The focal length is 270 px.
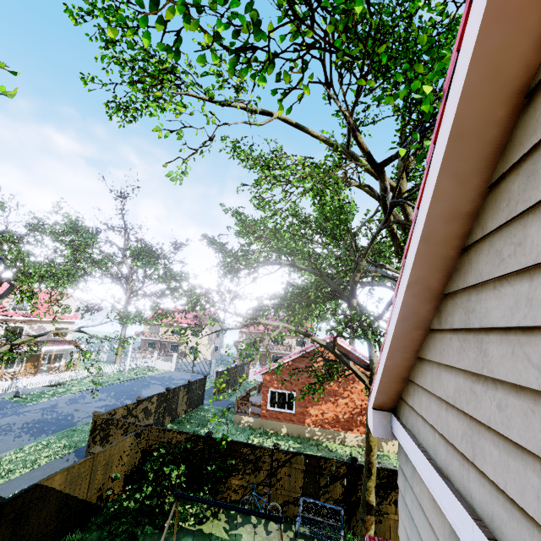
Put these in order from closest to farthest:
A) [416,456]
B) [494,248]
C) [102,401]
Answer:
[494,248], [416,456], [102,401]

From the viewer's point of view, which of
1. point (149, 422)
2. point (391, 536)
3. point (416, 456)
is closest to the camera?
point (416, 456)

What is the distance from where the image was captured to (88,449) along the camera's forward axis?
12.9 meters

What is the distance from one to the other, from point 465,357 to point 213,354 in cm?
5899

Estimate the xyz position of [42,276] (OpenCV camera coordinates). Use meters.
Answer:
(-10.11, 0.28, 12.00)

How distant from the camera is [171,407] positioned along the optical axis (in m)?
19.6

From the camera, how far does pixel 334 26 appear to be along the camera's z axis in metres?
4.76

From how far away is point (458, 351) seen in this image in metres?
1.77

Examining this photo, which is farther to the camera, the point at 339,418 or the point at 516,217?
the point at 339,418

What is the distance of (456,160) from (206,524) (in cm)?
1342

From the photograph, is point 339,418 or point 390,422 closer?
point 390,422

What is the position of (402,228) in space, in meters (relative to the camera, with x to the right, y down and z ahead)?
(7.42, -2.35, 15.17)

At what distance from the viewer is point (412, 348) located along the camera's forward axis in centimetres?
253

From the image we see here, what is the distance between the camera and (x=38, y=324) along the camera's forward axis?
1148 inches

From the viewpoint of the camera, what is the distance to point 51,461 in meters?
13.5

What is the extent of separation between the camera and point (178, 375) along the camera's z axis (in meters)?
37.3

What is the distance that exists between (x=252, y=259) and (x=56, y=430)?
17.2 m

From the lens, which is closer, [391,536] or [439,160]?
[439,160]

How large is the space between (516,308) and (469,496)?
1.19 m

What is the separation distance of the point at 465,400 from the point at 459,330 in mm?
419

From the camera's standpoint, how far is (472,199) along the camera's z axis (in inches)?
60.8

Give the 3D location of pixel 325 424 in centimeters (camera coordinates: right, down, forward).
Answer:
(376, 1064, 1866)

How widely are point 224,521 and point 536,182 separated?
13.5 meters
